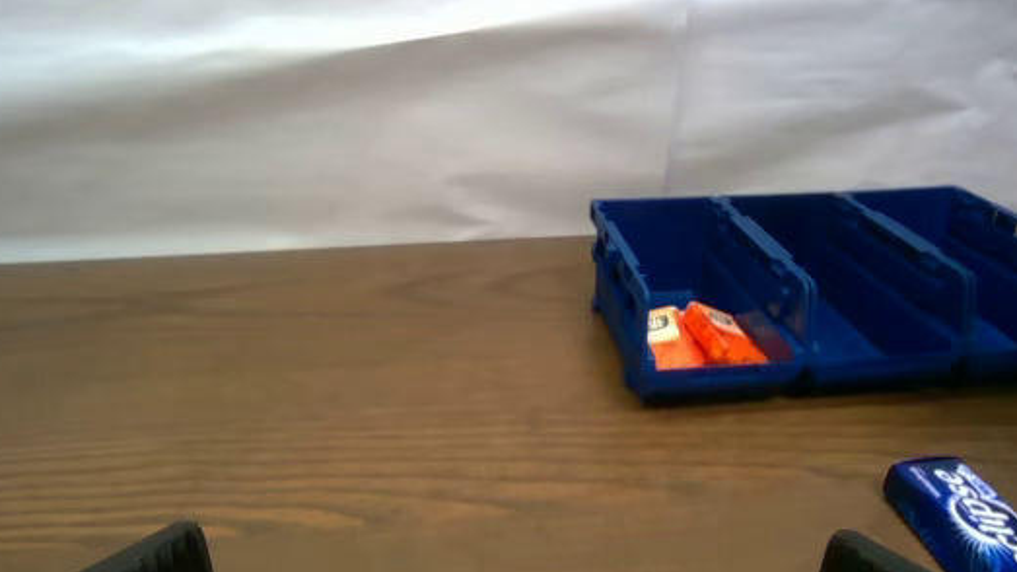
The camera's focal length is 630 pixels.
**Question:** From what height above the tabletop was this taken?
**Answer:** The camera is at 247 millimeters.

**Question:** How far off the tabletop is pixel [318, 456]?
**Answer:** It's 0 millimeters up.

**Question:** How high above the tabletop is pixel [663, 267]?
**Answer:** It's 32 millimeters up.

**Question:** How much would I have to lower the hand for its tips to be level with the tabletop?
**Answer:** The tips are 166 millimeters up.

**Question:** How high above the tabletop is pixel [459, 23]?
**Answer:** Its height is 196 millimeters.

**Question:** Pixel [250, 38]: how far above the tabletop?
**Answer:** Its height is 188 millimeters.

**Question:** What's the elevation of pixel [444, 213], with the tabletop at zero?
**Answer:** It's 35 millimeters up.

